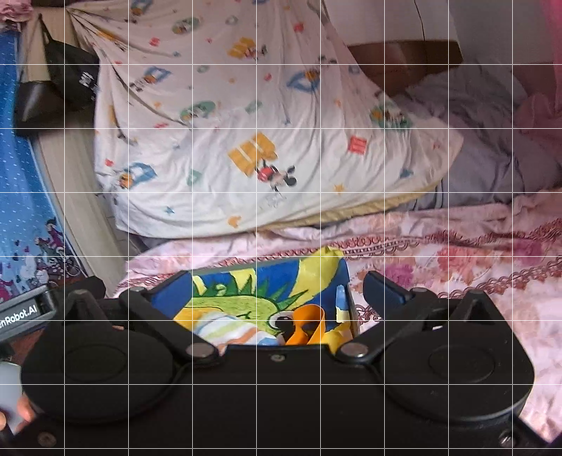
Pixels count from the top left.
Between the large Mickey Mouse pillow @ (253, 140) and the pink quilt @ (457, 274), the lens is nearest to the pink quilt.
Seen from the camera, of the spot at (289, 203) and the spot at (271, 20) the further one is the spot at (271, 20).
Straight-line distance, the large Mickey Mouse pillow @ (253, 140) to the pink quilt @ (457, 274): 21.8 inches.
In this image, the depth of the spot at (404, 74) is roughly 41.8 inches.
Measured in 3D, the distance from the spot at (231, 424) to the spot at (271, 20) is 44.5 inches.
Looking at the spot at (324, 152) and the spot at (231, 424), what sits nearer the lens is the spot at (231, 424).
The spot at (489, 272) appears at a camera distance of 13.9 inches.
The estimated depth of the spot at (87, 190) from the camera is 39.7 inches.
